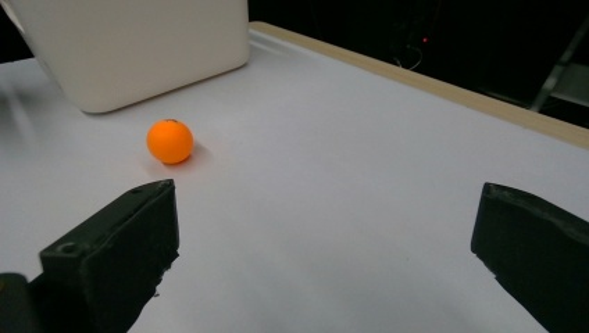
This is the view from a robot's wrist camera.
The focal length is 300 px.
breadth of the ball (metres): 0.04
